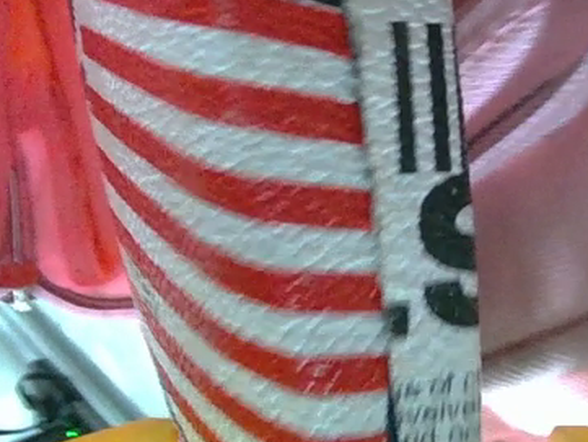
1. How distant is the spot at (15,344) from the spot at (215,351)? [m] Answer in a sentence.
That's roughly 0.587 meters.
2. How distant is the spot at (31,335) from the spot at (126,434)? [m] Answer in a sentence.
That's roughly 0.528 meters.
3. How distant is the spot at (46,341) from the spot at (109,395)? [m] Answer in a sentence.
That's roughly 0.108 meters.
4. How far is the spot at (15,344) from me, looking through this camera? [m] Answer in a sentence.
It's about 0.612 meters away.
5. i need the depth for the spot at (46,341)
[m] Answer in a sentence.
The spot at (46,341) sits about 0.545 meters away.
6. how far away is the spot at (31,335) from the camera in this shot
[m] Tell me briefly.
Roughly 0.571 meters from the viewpoint.
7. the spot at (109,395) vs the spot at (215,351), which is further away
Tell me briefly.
The spot at (109,395), I'd say.
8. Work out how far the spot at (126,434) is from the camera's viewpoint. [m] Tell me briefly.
0.087 meters or so.
